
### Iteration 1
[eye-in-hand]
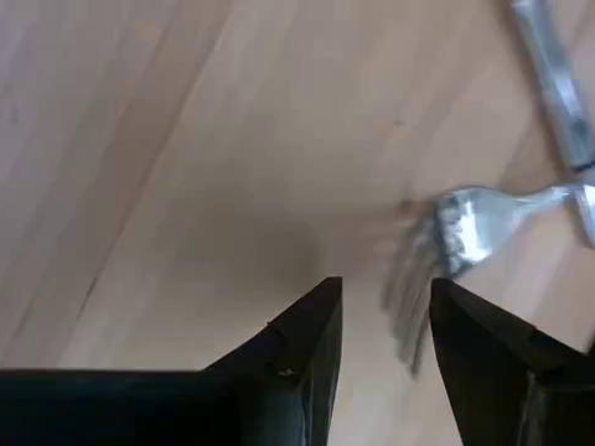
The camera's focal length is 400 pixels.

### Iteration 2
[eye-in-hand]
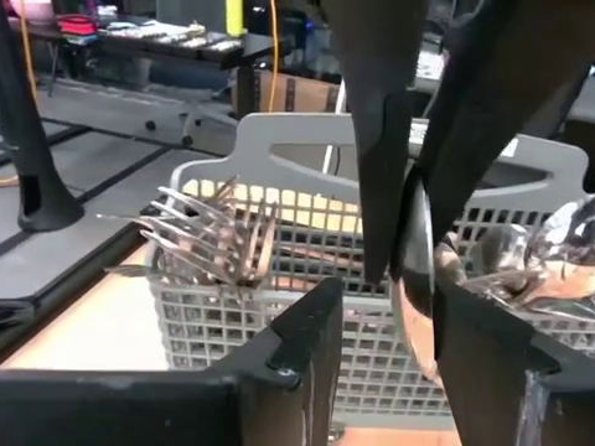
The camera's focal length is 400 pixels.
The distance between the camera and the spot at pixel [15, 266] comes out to 164.1 centimetres.
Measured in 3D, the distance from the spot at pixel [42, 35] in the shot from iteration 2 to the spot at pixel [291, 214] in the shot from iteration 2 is 185.6 centimetres.
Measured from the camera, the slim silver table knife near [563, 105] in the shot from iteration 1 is 12.6 centimetres away.
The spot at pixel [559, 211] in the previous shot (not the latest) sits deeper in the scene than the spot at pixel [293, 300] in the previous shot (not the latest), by 3.0 centimetres.
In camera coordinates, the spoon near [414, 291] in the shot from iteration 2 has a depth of 9.7 centimetres.
